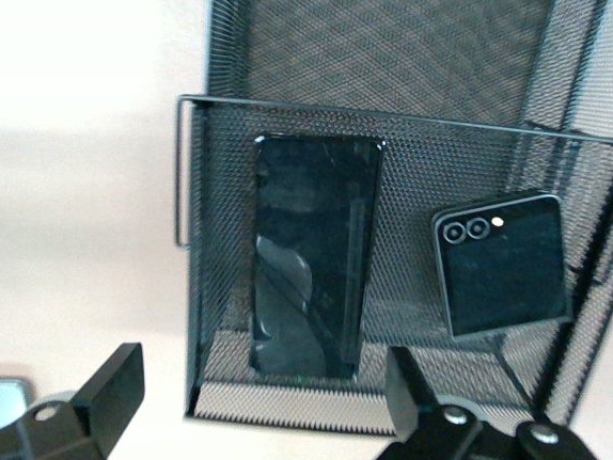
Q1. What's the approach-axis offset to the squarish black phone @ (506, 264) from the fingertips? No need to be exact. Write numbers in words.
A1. Three inches.

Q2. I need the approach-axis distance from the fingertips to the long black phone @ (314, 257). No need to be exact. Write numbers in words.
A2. Four inches.

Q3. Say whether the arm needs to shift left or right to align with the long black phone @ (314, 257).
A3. Right.

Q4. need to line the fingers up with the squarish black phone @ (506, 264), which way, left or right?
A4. Right.

